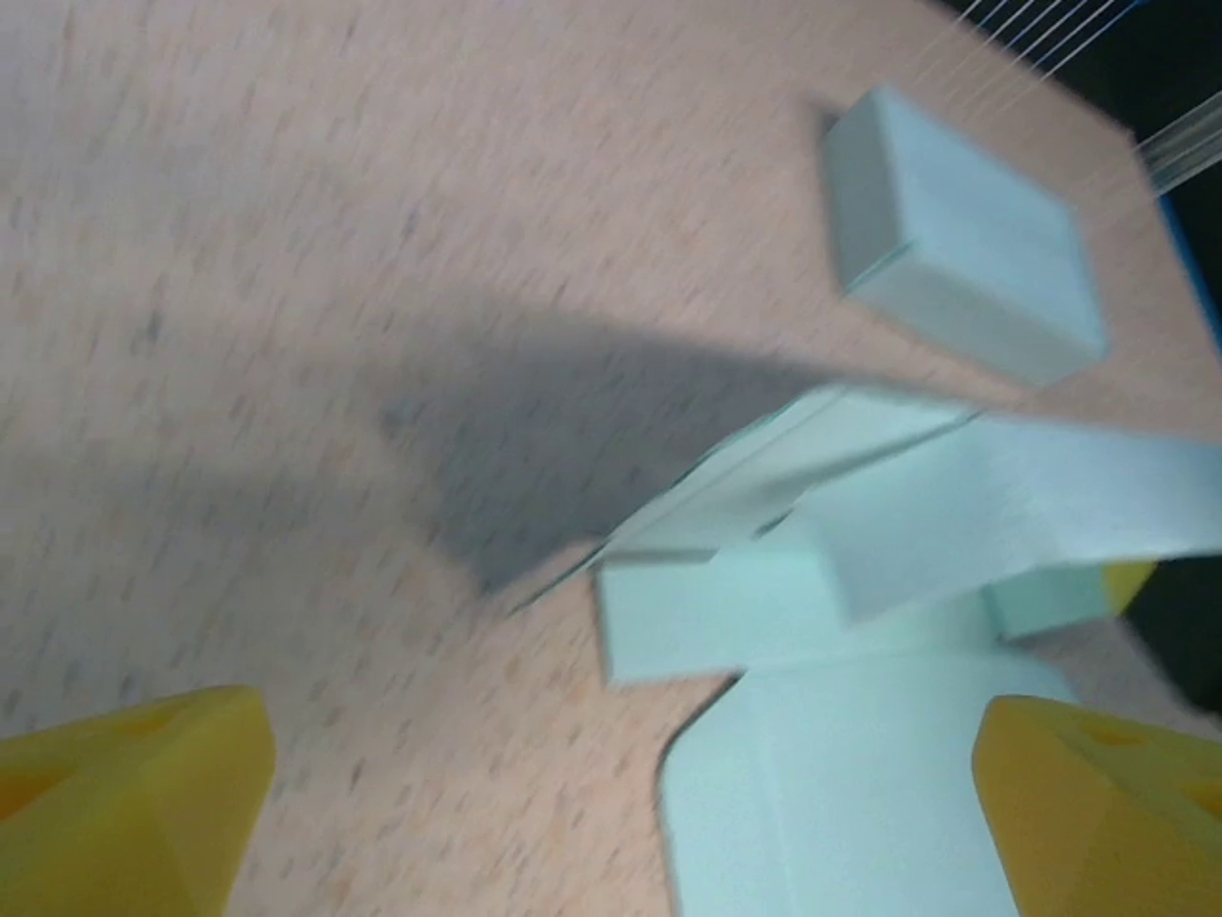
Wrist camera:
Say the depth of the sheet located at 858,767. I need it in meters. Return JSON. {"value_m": 0.251}
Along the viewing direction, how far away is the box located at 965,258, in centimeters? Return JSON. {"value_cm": 33.6}
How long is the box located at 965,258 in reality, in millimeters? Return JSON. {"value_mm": 175}
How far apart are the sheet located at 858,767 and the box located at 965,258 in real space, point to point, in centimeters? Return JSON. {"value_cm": 22.7}
